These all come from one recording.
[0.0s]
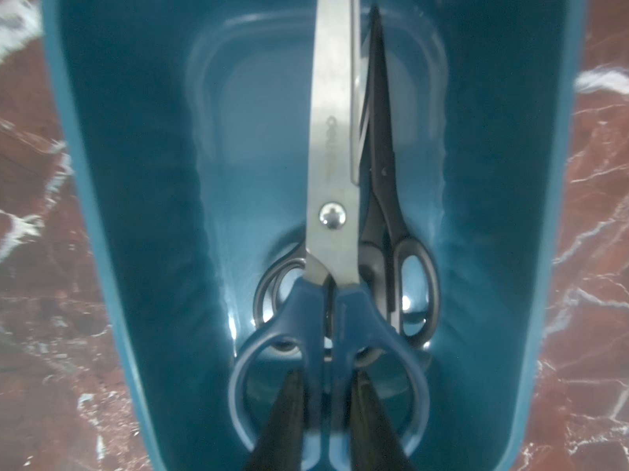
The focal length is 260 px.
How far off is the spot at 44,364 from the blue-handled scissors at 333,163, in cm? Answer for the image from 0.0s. 24.5
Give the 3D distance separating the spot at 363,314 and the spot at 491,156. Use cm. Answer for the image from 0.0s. 9.2
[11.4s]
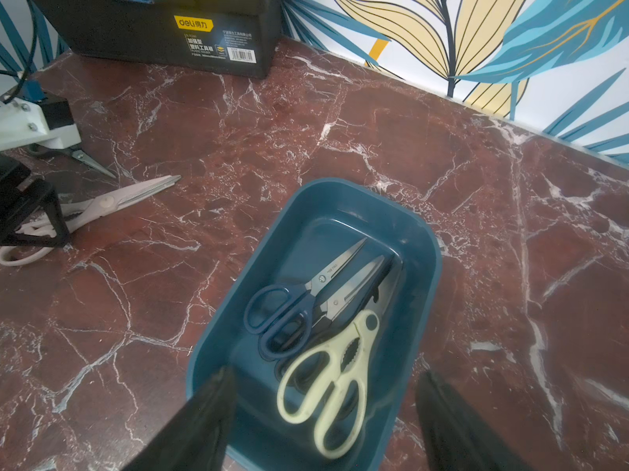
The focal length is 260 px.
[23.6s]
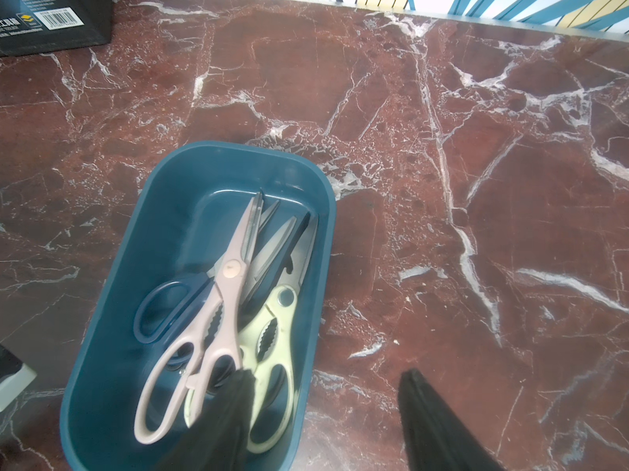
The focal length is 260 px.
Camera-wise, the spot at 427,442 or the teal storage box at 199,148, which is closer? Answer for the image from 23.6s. spot at 427,442
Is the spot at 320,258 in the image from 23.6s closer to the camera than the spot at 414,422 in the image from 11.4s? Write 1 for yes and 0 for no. 1
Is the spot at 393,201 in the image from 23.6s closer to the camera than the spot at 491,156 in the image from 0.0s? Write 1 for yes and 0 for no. 0
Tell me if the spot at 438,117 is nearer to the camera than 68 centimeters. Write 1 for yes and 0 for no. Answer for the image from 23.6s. 1
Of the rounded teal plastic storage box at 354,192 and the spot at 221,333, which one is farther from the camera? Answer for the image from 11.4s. rounded teal plastic storage box at 354,192
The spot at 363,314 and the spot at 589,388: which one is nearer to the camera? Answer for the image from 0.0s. spot at 363,314
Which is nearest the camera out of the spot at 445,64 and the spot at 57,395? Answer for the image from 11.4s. spot at 57,395
